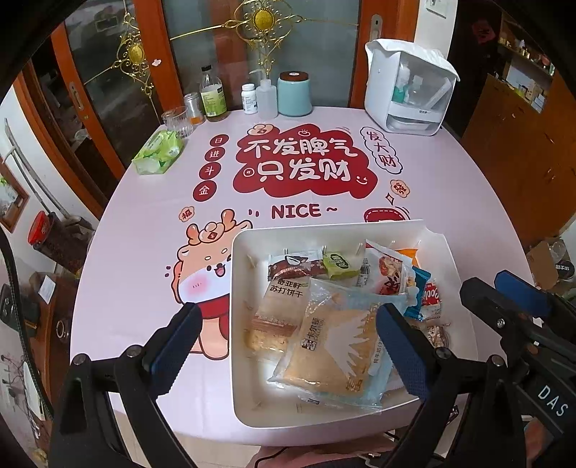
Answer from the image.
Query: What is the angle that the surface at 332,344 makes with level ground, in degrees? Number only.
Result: 10
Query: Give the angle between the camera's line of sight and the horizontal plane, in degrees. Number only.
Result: 57
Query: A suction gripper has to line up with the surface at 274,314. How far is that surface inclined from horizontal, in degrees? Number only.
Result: 21
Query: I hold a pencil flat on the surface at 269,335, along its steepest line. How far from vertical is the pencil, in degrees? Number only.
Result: 66
